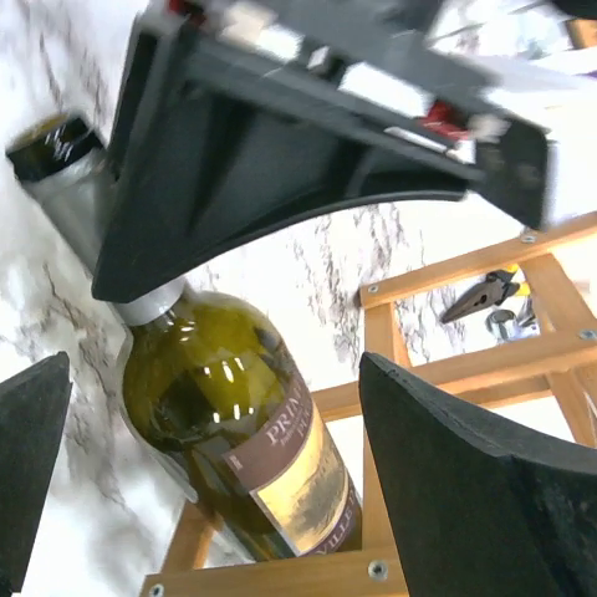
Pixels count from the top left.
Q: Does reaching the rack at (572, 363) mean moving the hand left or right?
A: Right for the rack at (572, 363).
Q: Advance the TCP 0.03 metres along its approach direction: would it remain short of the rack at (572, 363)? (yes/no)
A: Yes
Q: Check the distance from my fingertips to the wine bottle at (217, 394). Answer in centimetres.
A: Roughly 3.8 centimetres.
